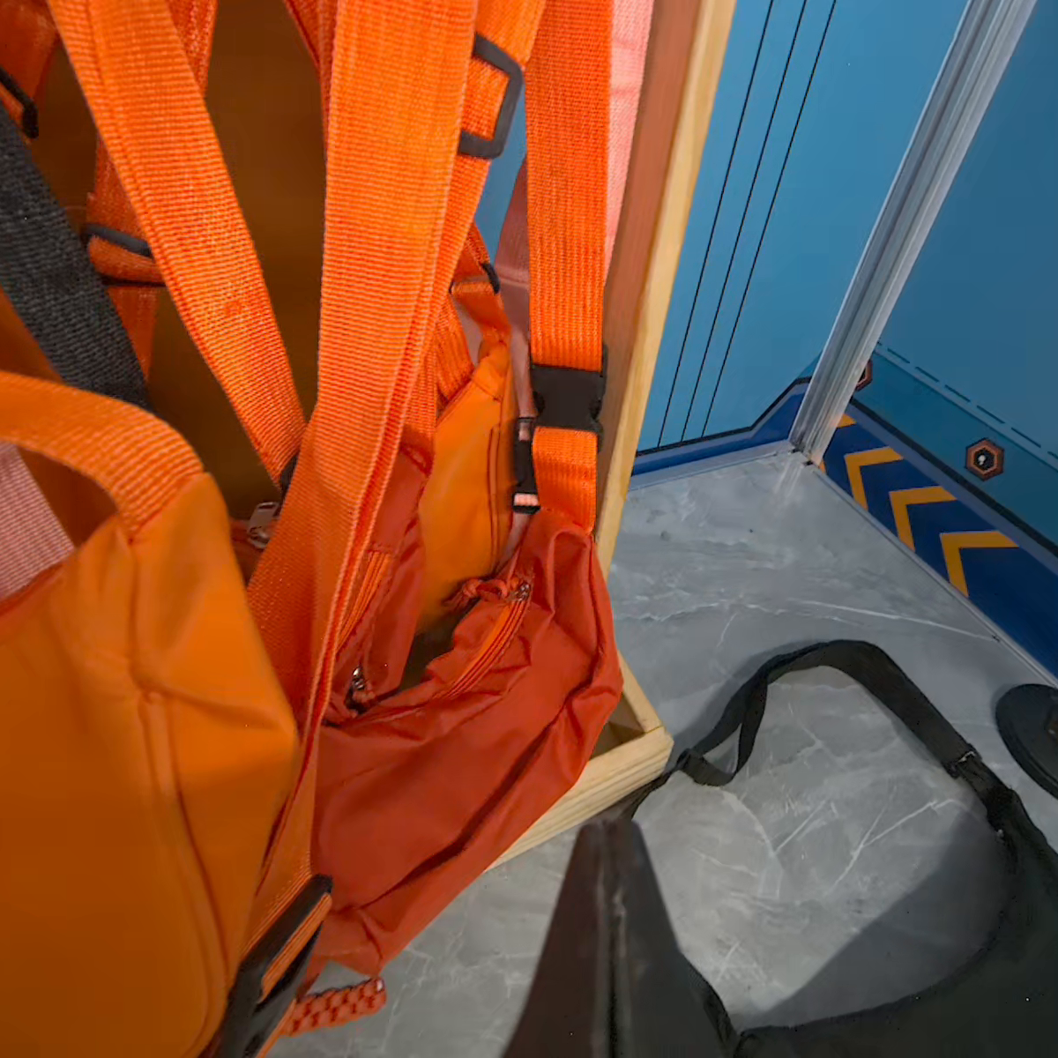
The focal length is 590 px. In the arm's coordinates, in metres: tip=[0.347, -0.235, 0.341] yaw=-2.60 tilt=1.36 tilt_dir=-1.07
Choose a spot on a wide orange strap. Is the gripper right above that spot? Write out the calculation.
Wide orange strap: at (122, 41)
Spot straight below the gripper: below the image
Offset right in the image ≈ -0.148 m
Offset up in the image ≈ 0.158 m
Image right, in the arm's axes = (cos(yaw), sin(yaw)) = (cos(-2.60), sin(-2.60)) = (-0.857, -0.516)
Image up, in the arm's axes = (-sin(yaw), cos(yaw)) = (0.516, -0.857)
Move = offset right × image right + offset up × image up = -0.148 × (-0.857, -0.516) + 0.158 × (0.516, -0.857) = (0.208, -0.059) m
New position = tip + move = (0.347, -0.235) + (0.208, -0.059) = (0.555, -0.294) m
Length of the move = √(0.208² + (-0.059)²) = 0.216 m
Lined up (within 0.02 m)? 0.216 ≥ 0.02, so no
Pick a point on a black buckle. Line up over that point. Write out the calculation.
Black buckle: at (481, 148)
Spot straight below the gripper: below the image
Offset right in the image ≈ -0.054 m
Offset up in the image ≈ 0.175 m
Image right, in the arm's axes = (cos(yaw), sin(yaw)) = (cos(-2.60), sin(-2.60)) = (-0.857, -0.516)
Image up, in the arm's axes = (-sin(yaw), cos(yaw)) = (0.516, -0.857)
Move = offset right × image right + offset up × image up = -0.054 × (-0.857, -0.516) + 0.175 × (0.516, -0.857) = (0.137, -0.122) m
New position = tip + move = (0.347, -0.235) + (0.137, -0.122) = (0.484, -0.357) m
Length of the move = √(0.137² + (-0.122)²) = 0.183 m
Lined up already (within 0.02 m)? 0.183 ≥ 0.02, so no
